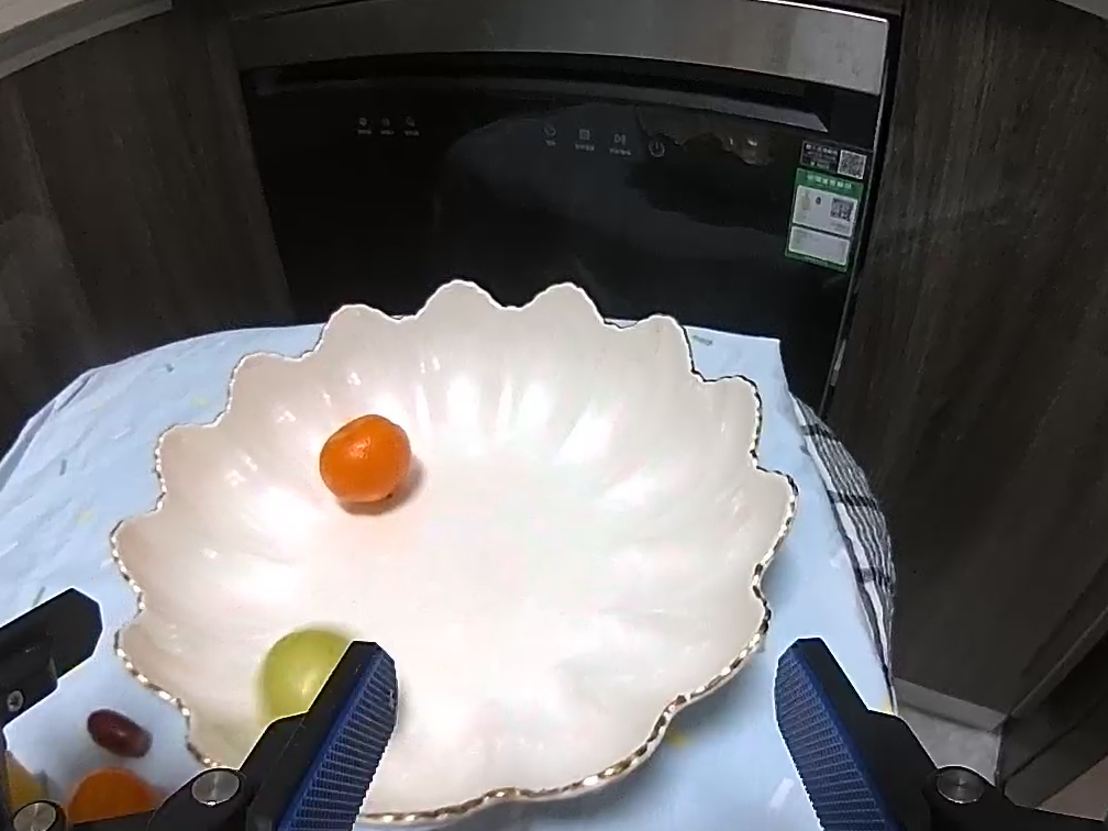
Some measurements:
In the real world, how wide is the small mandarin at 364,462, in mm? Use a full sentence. Side to side, the width of the small mandarin at 364,462 is about 46 mm.
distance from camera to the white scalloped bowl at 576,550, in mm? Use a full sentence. The distance from the camera to the white scalloped bowl at 576,550 is 311 mm.
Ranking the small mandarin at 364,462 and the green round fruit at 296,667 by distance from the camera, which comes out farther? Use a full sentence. Between the green round fruit at 296,667 and the small mandarin at 364,462, the one that lies farther from the camera is the small mandarin.
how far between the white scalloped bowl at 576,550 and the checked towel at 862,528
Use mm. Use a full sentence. The direct distance between the white scalloped bowl at 576,550 and the checked towel at 862,528 works out to 145 mm.
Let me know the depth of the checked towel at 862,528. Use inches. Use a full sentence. From the viewpoint of this photo, the checked towel at 862,528 is 12.7 in away.
